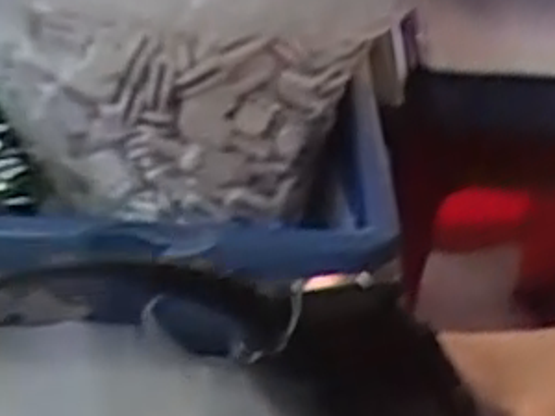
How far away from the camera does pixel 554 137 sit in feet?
3.03

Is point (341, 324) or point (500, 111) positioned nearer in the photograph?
point (341, 324)

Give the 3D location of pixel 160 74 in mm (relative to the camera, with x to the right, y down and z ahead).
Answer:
(-51, -58, 477)

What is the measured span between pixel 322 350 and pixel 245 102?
0.26m

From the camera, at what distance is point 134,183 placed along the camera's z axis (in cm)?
47.9

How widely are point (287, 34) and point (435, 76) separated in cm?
46.3

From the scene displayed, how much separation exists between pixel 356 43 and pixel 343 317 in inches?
11.85

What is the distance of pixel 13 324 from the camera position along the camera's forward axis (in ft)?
1.57

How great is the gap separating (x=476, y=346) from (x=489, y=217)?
1.10 meters

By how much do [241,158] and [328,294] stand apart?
24.7cm

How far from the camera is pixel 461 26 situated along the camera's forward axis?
109.4cm

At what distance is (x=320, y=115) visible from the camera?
515 mm

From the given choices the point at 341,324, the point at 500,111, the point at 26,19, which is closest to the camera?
the point at 341,324

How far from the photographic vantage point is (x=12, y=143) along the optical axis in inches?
21.73

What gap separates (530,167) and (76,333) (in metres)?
0.57

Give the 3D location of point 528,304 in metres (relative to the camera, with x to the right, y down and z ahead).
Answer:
(0.321, 0.123, 1.348)

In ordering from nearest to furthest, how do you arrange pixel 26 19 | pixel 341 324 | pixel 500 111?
pixel 341 324
pixel 26 19
pixel 500 111

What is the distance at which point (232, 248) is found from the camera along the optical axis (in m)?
0.44

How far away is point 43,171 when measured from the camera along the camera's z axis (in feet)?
1.77

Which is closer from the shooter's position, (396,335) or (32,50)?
(396,335)

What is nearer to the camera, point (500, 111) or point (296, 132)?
point (296, 132)

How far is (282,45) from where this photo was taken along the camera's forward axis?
0.50m

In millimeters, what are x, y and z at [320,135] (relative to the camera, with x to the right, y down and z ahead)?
(21, -34, 516)
